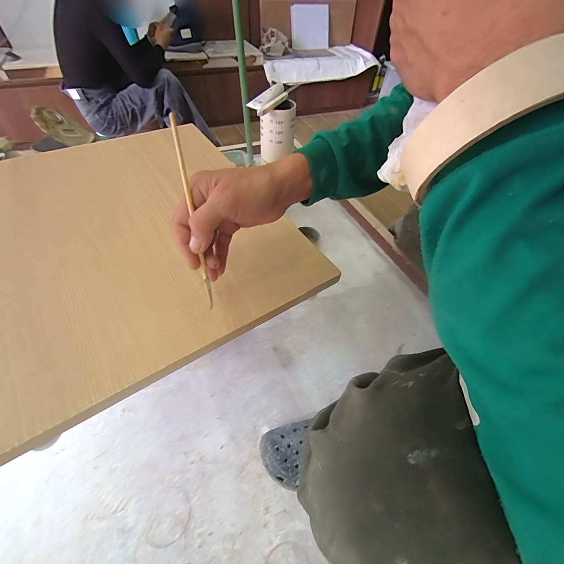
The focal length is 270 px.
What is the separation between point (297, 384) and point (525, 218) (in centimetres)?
57.2

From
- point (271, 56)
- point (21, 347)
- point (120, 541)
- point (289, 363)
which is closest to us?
point (21, 347)

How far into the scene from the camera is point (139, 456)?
1.701ft

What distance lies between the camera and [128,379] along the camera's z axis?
26.1 centimetres

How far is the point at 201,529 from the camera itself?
1.501ft

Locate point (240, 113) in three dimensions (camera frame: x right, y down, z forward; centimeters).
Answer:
(-34.4, -138.9, 222.9)

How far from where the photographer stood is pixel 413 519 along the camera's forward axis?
4.76 inches

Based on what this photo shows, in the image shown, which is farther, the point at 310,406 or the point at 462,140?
the point at 310,406

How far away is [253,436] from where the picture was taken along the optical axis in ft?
1.79

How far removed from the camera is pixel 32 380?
25.8 centimetres

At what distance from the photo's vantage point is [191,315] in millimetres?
309

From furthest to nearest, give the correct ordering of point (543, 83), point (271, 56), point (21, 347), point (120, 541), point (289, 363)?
1. point (271, 56)
2. point (289, 363)
3. point (120, 541)
4. point (21, 347)
5. point (543, 83)

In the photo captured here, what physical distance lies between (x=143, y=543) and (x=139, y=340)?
0.41m

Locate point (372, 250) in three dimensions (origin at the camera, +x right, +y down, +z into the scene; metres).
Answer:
(0.299, -0.105, 0.896)

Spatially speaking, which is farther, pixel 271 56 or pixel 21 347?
pixel 271 56

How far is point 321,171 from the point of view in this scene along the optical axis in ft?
0.91

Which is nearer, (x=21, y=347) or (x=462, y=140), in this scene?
(x=462, y=140)

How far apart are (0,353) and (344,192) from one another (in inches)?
15.52

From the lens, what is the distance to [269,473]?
484mm

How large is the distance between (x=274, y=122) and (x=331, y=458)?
904 millimetres

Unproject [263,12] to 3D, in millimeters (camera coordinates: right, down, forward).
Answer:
(-129, -1933, 1943)

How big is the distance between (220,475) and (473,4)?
65.1cm

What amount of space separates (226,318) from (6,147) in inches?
38.77
